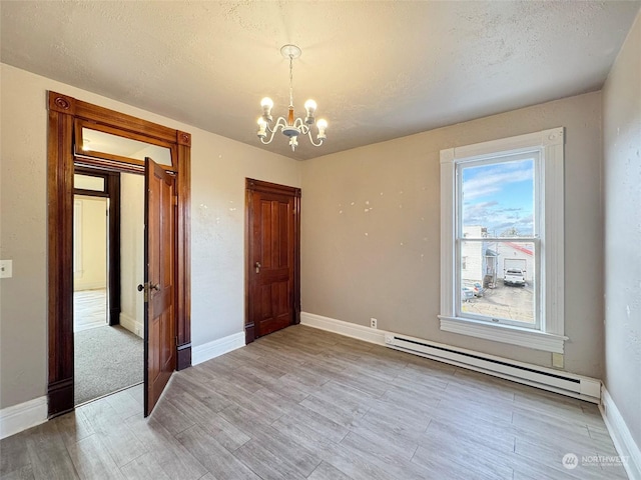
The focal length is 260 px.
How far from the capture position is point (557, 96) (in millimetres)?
2348

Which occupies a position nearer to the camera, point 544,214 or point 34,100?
point 34,100

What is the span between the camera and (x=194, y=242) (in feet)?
9.93

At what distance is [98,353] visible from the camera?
3176 millimetres

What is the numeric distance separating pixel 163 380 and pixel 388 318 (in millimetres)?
2568

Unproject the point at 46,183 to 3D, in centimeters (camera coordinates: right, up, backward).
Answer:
(-214, 44, -205)

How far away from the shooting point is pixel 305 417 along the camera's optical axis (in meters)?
2.08

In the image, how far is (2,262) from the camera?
1889 mm

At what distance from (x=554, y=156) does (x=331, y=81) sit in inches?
84.0

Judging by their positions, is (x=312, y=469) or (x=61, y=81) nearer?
(x=312, y=469)

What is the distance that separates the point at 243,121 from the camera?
2863mm

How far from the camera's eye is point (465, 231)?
298cm

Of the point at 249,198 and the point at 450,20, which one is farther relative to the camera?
the point at 249,198

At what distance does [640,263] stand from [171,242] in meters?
3.65

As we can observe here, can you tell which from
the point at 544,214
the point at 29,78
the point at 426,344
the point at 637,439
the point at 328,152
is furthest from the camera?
the point at 328,152

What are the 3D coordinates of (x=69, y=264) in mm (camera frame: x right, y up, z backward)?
(-2056, -201, -2160)

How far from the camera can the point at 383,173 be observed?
11.4 feet

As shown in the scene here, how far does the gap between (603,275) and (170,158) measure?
13.8 feet

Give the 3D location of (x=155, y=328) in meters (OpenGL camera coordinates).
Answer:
(-1.42, -0.76, -2.27)

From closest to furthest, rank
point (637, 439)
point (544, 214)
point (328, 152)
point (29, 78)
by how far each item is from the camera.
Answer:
point (637, 439), point (29, 78), point (544, 214), point (328, 152)

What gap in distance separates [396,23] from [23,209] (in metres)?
2.89

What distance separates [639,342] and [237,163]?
3.86m

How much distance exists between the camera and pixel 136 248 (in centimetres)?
383
